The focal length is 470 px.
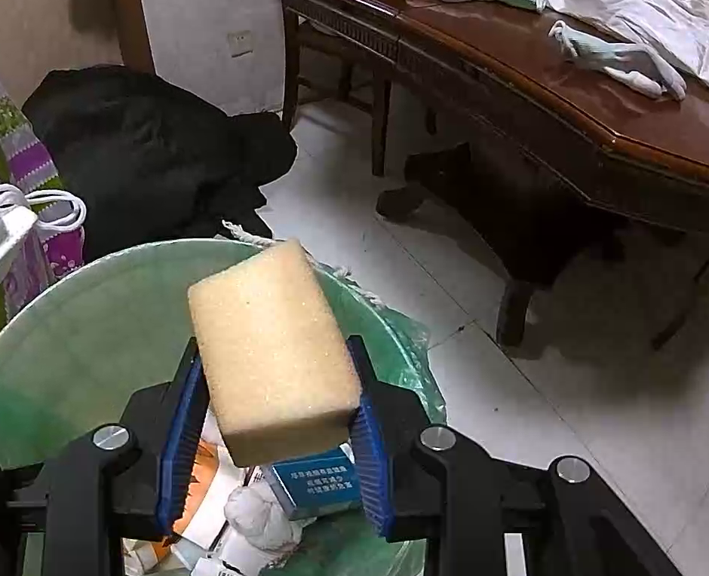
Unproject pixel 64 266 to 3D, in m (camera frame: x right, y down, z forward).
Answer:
(-0.510, -0.027, 0.706)

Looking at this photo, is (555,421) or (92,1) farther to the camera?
(92,1)

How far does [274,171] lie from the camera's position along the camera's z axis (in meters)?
1.43

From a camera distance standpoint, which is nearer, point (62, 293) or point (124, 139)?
point (62, 293)

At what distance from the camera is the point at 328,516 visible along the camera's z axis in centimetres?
25.8

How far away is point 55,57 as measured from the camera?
1.22 meters

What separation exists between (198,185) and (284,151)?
39.4 centimetres

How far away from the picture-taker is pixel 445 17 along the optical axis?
47.4 cm

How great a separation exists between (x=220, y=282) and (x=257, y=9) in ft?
5.13

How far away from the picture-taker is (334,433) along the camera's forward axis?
0.10 metres

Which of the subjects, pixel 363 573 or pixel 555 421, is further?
pixel 555 421

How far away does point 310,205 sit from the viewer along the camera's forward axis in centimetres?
135.0

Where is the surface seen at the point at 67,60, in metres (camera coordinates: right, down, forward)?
(-0.999, -0.798, 1.262)

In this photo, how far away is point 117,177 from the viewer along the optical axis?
3.519 ft

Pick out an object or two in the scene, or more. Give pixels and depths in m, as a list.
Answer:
- blue carton [317, 479]: 0.255 m
- yellow sponge [272, 351]: 0.100 m

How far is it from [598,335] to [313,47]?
115.2 centimetres

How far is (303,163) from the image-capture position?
1.48 meters

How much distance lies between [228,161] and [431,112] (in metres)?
0.82
